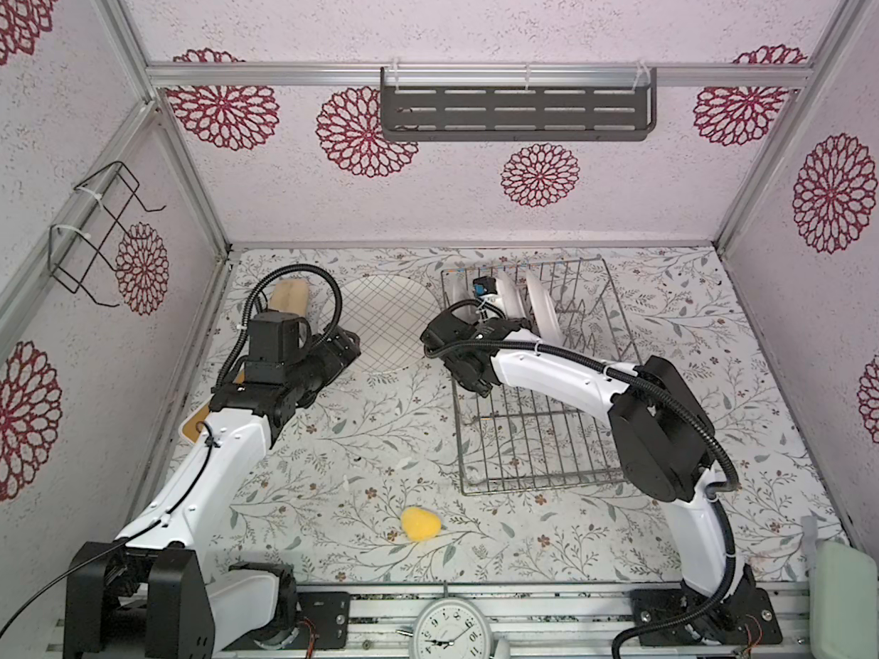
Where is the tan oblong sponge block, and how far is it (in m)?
(289, 296), 1.089 m
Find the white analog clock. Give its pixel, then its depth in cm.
(449, 637), 71.4 cm
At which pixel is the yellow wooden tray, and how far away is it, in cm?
(189, 427), 89.2 cm
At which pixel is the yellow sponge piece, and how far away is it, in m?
(419, 524), 0.829 m
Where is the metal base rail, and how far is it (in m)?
(540, 628), 0.757 m
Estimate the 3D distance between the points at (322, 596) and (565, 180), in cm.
90.7
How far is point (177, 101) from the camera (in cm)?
99.0
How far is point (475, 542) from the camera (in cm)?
83.1
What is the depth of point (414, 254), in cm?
122.3
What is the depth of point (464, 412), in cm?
97.0
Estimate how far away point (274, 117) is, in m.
1.022
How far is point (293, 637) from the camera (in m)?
0.737
